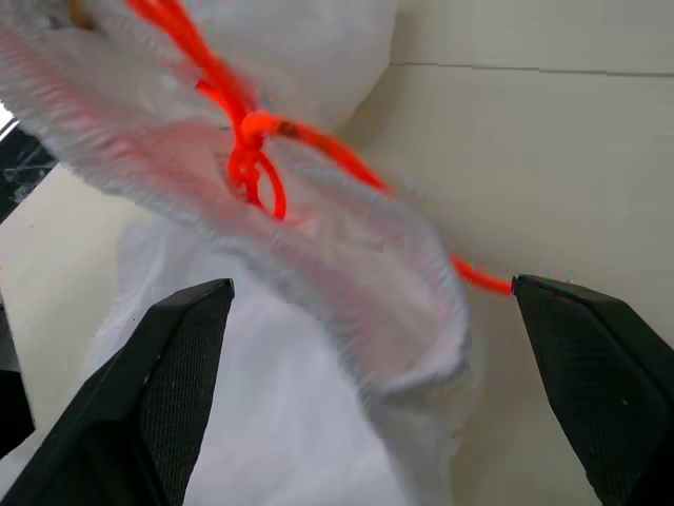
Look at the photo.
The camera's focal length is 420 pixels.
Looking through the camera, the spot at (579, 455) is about 7.5 cm away.
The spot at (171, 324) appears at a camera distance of 7.0 cm.
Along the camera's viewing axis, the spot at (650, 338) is 6.6 cm out.
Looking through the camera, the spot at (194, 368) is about 7.6 cm away.
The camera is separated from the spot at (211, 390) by 8.7 cm.
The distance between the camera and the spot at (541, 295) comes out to 8.9 cm.
